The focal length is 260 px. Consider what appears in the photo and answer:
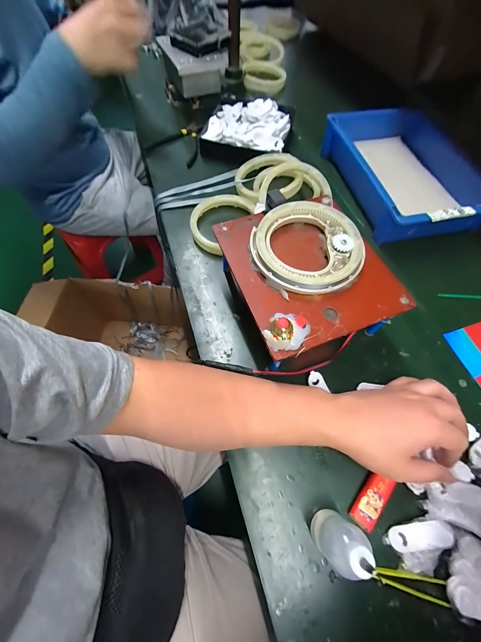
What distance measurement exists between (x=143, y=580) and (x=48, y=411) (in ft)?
0.881

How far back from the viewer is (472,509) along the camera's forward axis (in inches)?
10.38

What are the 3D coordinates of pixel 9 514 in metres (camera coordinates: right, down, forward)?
(-0.205, 0.171, 0.227)

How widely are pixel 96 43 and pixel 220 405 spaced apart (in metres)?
0.563

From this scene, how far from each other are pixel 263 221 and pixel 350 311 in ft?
0.486

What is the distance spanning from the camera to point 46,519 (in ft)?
0.872

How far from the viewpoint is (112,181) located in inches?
29.53

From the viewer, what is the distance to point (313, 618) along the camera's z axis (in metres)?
0.241

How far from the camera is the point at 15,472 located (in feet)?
0.729

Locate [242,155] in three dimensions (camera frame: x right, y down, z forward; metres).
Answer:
(0.004, -0.324, 0.502)

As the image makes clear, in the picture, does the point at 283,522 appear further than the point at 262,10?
No

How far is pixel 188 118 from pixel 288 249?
1.825 feet

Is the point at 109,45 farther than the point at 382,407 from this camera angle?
Yes

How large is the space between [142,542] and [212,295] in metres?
0.340

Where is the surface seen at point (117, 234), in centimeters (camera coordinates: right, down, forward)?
(-38.5, -27.1, 80.2)

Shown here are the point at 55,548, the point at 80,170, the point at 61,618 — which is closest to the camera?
the point at 61,618

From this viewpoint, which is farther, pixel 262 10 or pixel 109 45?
pixel 262 10

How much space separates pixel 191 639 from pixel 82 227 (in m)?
0.916

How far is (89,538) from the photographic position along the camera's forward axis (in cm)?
29.4

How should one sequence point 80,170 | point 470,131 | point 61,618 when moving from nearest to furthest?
point 61,618
point 80,170
point 470,131

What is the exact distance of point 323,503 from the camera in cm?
28.0

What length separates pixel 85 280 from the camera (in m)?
0.880

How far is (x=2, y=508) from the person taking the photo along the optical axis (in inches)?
8.66
